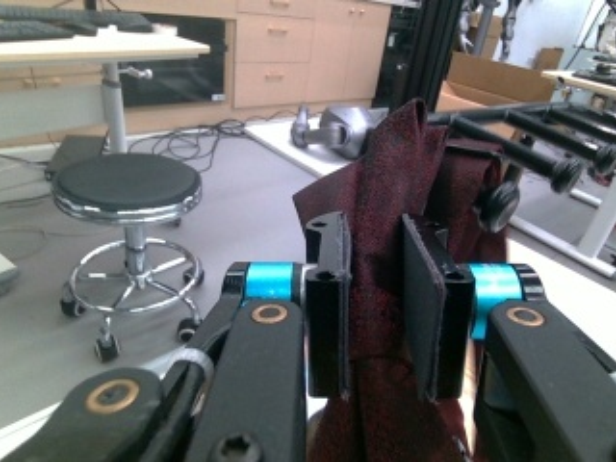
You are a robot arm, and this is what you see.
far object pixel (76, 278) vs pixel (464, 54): Pixel (464, 54)
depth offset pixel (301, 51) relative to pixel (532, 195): 43 centimeters
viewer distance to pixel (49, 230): 150 centimeters
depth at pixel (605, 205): 160 centimeters
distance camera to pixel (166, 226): 163 centimeters
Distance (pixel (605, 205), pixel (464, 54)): 93 centimeters
